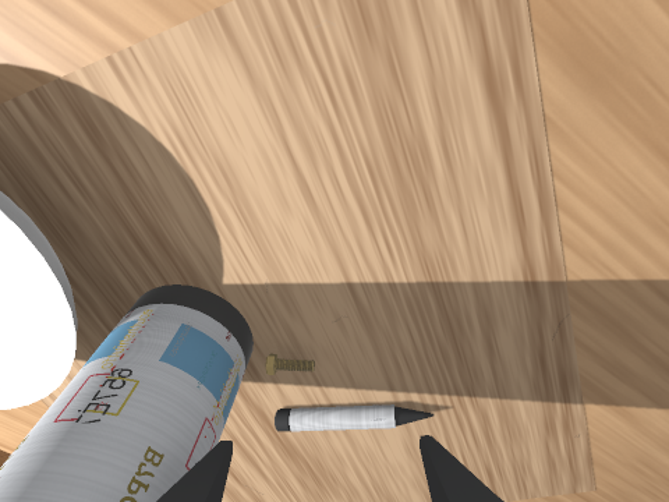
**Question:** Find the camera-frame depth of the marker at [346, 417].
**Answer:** 0.233 m

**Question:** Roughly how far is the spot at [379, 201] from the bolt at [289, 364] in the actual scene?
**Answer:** 0.099 m

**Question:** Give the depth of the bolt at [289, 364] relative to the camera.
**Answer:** 0.221 m

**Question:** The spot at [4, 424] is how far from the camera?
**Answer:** 0.283 m

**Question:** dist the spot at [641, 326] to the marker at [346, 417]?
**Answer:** 0.151 m

